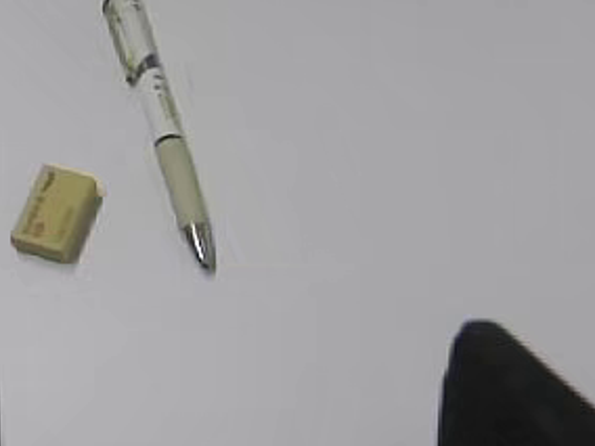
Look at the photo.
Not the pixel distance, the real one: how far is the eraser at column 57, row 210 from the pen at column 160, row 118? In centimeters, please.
~5.5 cm
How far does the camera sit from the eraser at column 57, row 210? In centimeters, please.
~37.0 cm
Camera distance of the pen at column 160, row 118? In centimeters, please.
~39.5 cm
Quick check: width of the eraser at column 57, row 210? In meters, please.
~0.025 m
